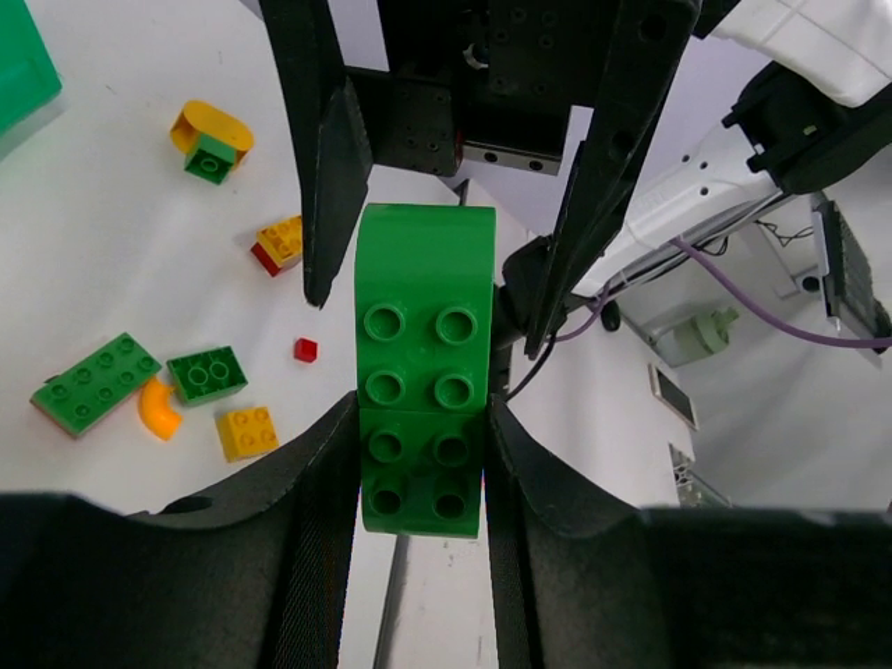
What is the direct line distance between the green brick at (75,397) and the yellow brick at (245,431)? Give it in m. -> 0.107 m
open gripper how much for the green brick at (75,397)? Give it in m. -> 0.031 m
how long the green brick at (75,397) in real life
Give it in m. -> 0.064 m
What's the range from the camera to the yellow brick at (245,431)? Give it in m. -> 0.379 m
